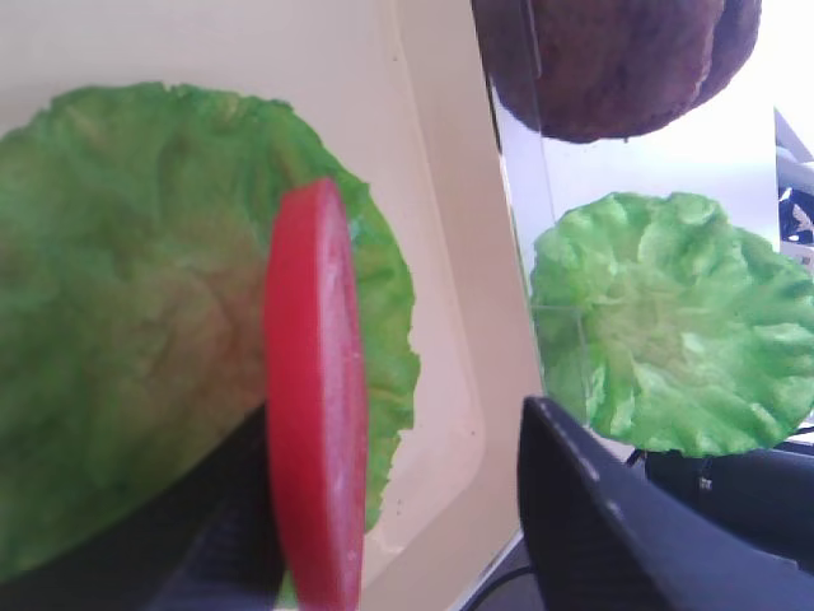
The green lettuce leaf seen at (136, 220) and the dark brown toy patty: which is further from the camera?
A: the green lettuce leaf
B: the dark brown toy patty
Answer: B
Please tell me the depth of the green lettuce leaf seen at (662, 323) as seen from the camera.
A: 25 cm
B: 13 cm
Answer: A
